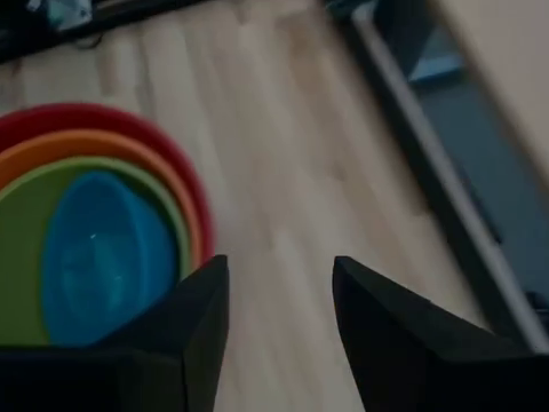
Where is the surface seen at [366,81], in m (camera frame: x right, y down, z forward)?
(0.103, -0.140, 0.428)

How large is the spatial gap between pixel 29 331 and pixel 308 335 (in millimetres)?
236

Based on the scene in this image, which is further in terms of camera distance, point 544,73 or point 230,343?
point 544,73

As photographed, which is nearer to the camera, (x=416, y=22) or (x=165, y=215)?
(x=165, y=215)

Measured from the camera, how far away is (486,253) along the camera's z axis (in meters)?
0.346

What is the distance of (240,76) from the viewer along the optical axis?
43.5cm

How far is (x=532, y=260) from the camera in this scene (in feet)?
1.152

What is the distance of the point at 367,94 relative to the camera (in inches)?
16.63

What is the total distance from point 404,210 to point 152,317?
0.342m

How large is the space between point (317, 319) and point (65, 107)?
0.287 metres

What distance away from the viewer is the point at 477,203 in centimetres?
37.1

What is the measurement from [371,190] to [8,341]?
1.141ft

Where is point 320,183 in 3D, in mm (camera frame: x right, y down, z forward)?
(46, -23, 386)

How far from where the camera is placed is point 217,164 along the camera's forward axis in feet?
1.295

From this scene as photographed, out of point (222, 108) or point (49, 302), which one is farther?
point (222, 108)

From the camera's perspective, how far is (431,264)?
355 mm

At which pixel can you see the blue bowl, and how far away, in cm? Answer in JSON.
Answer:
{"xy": [100, 255], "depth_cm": 30.3}

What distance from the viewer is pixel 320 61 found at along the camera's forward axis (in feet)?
1.446
